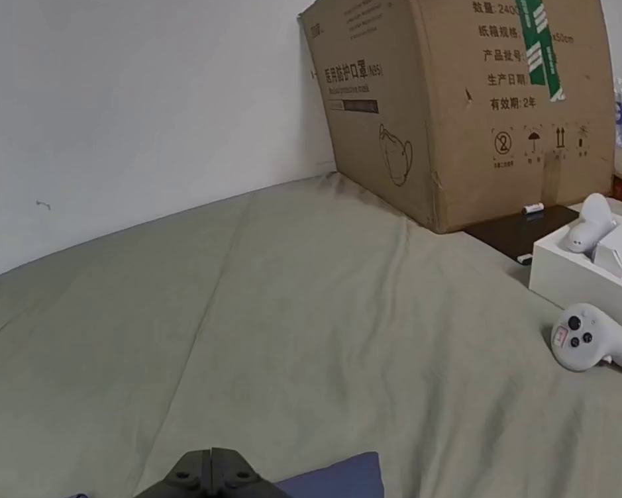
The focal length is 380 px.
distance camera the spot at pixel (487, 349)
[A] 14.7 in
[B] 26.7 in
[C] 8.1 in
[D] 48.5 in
[A]
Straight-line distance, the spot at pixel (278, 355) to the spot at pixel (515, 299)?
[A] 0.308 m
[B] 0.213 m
[A]
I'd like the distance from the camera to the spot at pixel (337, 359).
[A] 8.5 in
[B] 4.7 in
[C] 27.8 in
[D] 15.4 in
[D]
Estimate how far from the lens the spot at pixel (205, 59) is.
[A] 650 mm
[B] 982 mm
[B]
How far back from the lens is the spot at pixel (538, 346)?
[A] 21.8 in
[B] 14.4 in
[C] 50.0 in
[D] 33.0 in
[B]
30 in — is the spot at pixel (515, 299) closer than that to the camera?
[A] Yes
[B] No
[A]
